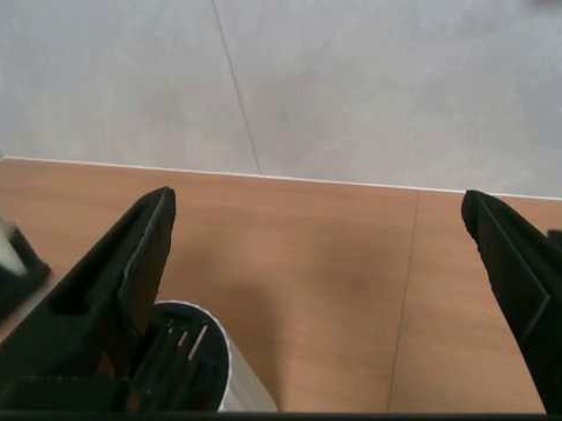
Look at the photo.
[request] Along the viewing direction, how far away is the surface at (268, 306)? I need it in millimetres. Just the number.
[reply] 562
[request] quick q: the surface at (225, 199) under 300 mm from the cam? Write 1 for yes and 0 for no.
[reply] 0
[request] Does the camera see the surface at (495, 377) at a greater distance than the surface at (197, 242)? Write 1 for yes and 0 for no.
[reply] 0
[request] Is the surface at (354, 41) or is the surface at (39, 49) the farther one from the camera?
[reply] surface at (39, 49)
